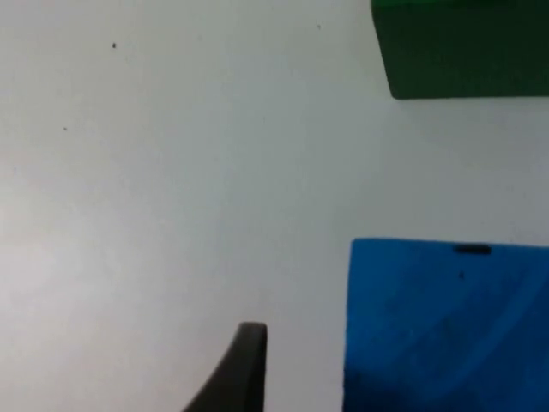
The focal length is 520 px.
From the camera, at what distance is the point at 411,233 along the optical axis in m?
0.165

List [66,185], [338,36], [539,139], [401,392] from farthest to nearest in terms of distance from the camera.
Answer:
[66,185] → [338,36] → [539,139] → [401,392]

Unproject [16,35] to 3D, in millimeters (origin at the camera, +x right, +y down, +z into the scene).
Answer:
(-117, -84, 240)

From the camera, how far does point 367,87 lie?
7.10 inches

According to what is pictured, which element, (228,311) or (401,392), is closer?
(401,392)

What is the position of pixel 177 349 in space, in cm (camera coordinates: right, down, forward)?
(-3.3, 4.4, 18.1)

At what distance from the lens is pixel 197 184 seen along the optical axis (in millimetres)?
193

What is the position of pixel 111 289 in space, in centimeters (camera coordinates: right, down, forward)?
(-6.0, 2.5, 19.5)

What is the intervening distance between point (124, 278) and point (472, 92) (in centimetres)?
13.6

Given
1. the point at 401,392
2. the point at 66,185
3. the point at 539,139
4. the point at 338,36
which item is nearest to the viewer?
the point at 401,392

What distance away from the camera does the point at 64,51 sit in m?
0.228

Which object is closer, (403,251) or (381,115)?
(403,251)

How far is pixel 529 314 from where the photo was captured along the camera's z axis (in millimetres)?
97

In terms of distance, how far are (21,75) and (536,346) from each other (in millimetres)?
228

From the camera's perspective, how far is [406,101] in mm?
175

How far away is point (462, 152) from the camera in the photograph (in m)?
0.166

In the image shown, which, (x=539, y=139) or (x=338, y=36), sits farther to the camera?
(x=338, y=36)

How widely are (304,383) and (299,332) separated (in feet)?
0.051

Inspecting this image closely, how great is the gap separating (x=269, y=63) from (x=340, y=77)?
28mm

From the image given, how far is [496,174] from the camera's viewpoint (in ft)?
0.528

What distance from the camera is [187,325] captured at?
18.2cm

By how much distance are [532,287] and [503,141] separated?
3.06 inches
